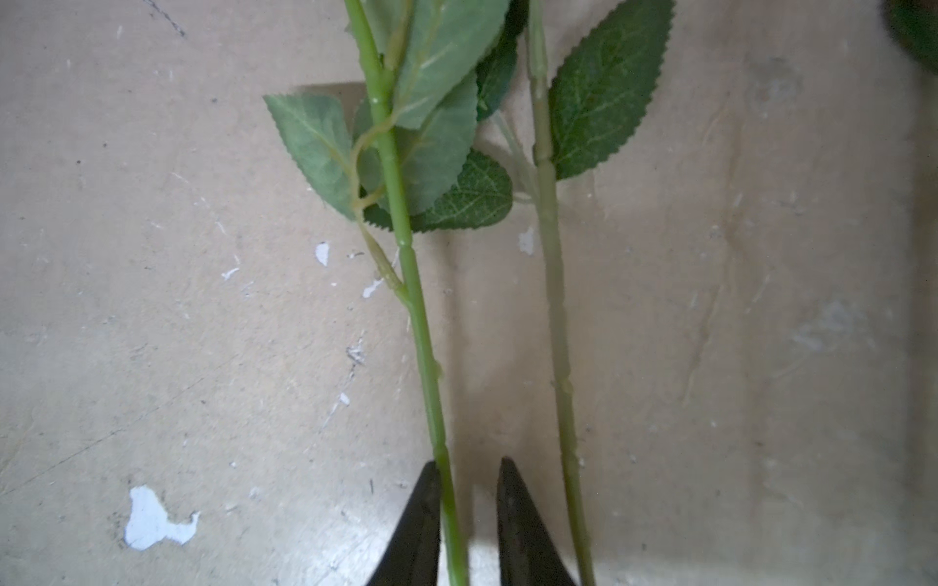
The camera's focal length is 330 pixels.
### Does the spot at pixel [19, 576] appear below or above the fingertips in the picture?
Below.

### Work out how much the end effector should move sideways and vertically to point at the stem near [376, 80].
Left: 2.6cm; up: 9.6cm.

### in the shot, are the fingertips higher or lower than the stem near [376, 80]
Lower.

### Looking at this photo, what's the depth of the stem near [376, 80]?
9.0cm.

